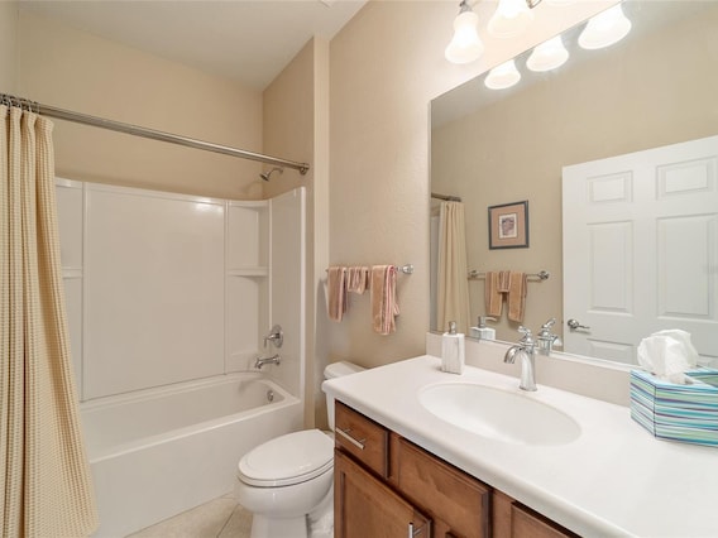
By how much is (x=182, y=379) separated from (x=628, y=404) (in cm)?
240

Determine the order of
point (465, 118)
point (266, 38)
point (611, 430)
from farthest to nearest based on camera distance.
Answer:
1. point (266, 38)
2. point (465, 118)
3. point (611, 430)

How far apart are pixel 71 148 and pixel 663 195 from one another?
9.42 ft

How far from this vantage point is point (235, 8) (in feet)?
5.69

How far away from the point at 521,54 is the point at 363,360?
1.51m

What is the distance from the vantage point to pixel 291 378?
2046 millimetres

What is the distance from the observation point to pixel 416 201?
144 cm

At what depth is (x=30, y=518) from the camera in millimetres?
1074

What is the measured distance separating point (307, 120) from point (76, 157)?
151 centimetres

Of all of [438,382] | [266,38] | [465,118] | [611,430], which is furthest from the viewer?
[266,38]

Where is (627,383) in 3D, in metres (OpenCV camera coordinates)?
(0.72, 0.31, 0.86)

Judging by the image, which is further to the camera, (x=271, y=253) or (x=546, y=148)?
(x=271, y=253)

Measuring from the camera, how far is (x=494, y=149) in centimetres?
119

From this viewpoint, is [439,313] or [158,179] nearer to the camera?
[439,313]

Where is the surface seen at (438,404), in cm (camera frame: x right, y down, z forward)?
(25, 44, 100)

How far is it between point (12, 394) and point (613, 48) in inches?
90.3

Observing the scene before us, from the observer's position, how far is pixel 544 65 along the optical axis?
106 centimetres

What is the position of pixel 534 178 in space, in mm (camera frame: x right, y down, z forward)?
(595, -310, 1085)

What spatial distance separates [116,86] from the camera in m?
2.02

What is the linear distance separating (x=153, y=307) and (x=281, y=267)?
910 millimetres

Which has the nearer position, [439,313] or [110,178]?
[439,313]

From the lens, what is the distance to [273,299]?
2.30m

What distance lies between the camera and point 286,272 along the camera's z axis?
2141mm
